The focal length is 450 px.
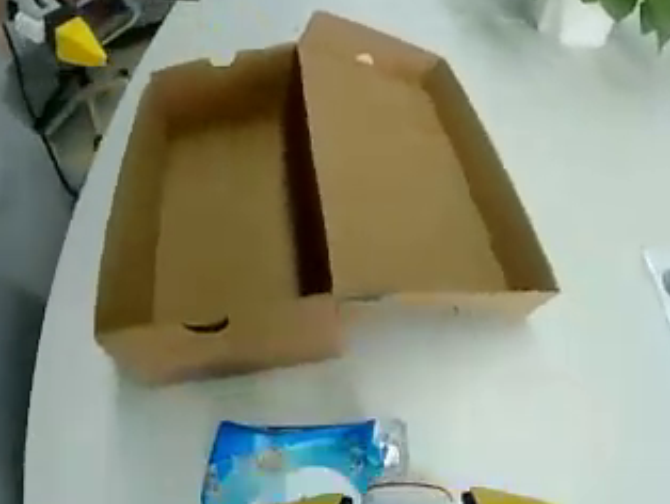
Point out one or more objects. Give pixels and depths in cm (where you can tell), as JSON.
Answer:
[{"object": "open shoe box", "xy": [304, 199]}, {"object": "white table", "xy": [613, 221], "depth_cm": 37.4}]

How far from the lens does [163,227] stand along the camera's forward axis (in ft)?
1.314

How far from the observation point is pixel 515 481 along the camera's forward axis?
0.836 feet

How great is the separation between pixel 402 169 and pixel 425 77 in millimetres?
169

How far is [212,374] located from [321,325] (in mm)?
98

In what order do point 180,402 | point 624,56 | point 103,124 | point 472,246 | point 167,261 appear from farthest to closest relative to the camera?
point 103,124 > point 624,56 > point 167,261 > point 472,246 > point 180,402

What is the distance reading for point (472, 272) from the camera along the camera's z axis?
32.3 centimetres

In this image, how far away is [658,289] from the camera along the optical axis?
32.7 centimetres

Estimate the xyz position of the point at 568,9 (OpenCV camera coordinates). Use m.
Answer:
(0.320, -0.366, 0.523)

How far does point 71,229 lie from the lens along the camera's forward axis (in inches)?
16.56

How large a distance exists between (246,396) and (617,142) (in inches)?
18.71

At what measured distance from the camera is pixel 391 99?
421 millimetres

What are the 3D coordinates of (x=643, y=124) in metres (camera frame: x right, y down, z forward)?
(0.383, -0.175, 0.461)

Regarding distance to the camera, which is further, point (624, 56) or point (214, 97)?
point (624, 56)

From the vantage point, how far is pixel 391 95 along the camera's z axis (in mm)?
427

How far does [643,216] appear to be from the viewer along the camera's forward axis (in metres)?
0.374

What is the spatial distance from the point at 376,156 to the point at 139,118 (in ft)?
0.718
